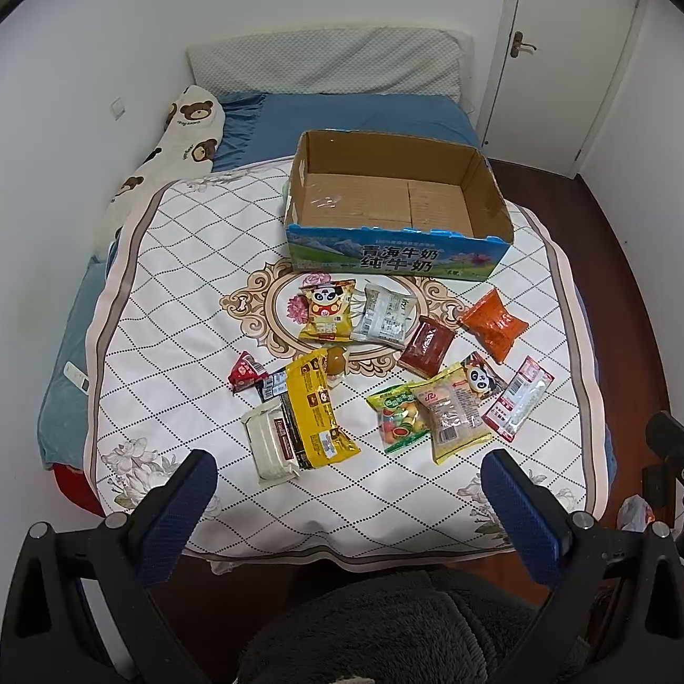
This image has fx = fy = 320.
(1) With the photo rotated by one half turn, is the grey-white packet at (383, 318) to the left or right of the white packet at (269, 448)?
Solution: Left
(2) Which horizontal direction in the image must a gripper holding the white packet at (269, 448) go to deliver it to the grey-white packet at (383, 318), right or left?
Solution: Right
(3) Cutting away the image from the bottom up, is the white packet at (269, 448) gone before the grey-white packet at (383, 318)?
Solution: Yes
